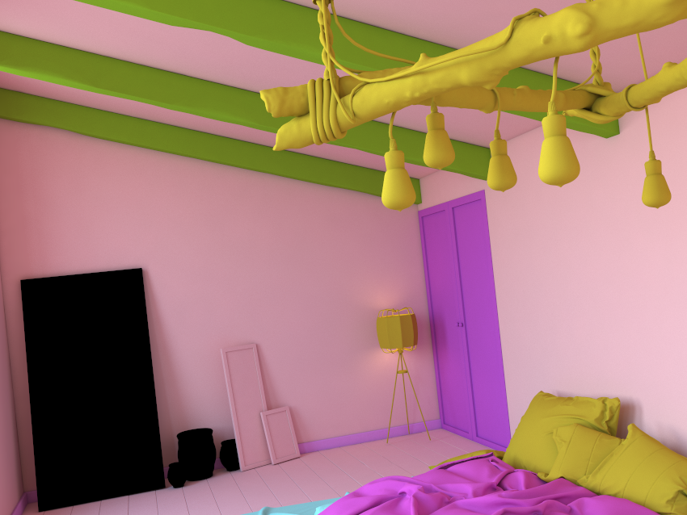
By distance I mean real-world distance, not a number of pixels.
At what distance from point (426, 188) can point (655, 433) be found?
4.08 meters

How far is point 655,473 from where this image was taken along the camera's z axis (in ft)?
13.7

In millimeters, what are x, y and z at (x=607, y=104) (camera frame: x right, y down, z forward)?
(1017, -590, 2749)

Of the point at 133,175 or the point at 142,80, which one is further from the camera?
the point at 133,175

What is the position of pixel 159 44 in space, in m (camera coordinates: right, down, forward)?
(-1.34, -1.55, 5.33)

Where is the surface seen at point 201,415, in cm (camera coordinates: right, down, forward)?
(-150, 168, 761)

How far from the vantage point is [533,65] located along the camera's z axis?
4.66 metres

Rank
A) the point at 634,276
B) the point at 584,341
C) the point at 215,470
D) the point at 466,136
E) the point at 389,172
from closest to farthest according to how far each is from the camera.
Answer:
1. the point at 389,172
2. the point at 634,276
3. the point at 584,341
4. the point at 466,136
5. the point at 215,470

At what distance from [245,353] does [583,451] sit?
158 inches

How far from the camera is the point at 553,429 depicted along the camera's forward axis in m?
5.04

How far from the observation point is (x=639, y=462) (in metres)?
4.31

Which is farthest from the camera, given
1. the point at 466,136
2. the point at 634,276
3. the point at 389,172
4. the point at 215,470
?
the point at 215,470

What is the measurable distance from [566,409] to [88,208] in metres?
5.06

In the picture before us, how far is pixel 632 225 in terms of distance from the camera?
4.85 metres

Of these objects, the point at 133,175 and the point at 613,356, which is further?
the point at 133,175

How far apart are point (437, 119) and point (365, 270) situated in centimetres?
597

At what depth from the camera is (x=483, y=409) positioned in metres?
7.29

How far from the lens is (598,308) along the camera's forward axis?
5291 mm

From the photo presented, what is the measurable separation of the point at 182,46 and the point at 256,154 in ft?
8.40

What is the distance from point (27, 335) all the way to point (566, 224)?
514 centimetres

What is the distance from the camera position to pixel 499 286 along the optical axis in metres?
6.73

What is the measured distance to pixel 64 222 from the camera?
7353mm

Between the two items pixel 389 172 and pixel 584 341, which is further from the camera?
pixel 584 341
